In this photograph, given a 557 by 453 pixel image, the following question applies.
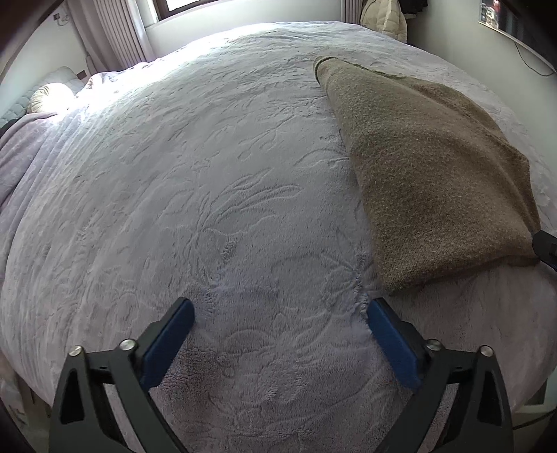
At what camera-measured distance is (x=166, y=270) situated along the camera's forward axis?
0.464 feet

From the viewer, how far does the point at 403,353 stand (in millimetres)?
68

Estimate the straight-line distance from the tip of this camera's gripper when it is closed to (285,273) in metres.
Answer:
0.01

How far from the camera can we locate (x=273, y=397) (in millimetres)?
96

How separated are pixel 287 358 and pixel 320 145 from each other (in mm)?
173

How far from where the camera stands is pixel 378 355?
0.319ft

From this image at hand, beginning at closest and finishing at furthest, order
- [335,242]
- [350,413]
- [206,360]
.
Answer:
1. [350,413]
2. [206,360]
3. [335,242]

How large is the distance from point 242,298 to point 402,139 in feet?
0.47

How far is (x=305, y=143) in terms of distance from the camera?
0.19 m

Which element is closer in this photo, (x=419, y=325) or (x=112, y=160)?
(x=419, y=325)

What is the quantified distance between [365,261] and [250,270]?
2.79 inches

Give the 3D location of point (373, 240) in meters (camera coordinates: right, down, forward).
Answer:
(0.056, 0.001, 0.122)

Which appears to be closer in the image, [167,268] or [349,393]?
[349,393]

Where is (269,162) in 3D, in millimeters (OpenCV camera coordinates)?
(-10, -67, 182)

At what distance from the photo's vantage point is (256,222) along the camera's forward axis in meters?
0.15

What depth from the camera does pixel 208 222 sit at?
0.16m

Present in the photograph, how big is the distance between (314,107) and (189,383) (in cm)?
29.8

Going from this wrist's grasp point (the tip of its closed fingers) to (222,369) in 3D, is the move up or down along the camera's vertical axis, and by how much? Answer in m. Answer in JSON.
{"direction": "down", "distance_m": 0.041}

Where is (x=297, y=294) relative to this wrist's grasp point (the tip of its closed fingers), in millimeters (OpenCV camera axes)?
(10, -3, -8)

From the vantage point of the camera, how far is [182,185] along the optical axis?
0.18 meters

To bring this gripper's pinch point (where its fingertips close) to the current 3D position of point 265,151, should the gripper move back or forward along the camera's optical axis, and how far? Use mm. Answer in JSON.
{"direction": "forward", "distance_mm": 59}

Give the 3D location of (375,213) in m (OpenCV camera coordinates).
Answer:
(0.057, -0.016, 0.121)

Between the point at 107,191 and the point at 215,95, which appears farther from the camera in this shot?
the point at 215,95

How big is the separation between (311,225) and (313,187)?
1.36 inches

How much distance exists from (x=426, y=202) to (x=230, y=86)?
360 millimetres

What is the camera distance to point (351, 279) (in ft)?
0.39

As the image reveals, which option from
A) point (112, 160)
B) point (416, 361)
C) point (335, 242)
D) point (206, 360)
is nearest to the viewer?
point (416, 361)
